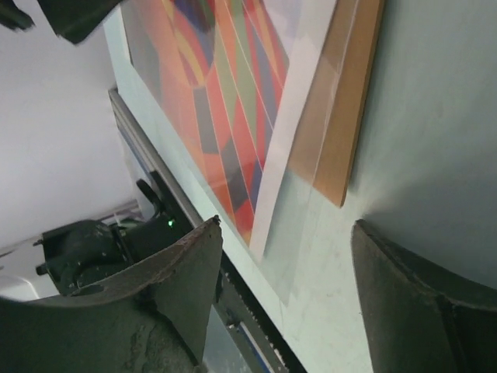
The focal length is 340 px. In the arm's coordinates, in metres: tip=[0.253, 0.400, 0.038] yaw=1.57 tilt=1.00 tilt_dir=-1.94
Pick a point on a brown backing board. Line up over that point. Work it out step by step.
Brown backing board: at (320, 162)
Where the gripper would land: (330, 205)
Gap right in the picture ≈ -0.004 m
Gap up in the picture ≈ 0.023 m
Picture right, in the arm's axes = (cos(yaw), sin(yaw)) = (cos(1.57), sin(1.57)) = (0.001, 1.000)
Picture up, in the arm's axes = (-sin(yaw), cos(yaw)) = (-1.000, 0.001)
Move = gap right × picture right + gap up × picture up = -0.004 × (0.001, 1.000) + 0.023 × (-1.000, 0.001) = (-0.023, -0.004) m
Target = tip + move = (0.253, 0.400) + (-0.023, -0.004) = (0.230, 0.396) m
Distance to move = √((-0.023)² + (-0.004)²) = 0.023 m
Lined up already (within 0.02 m)? 0.023 ≥ 0.02, so no
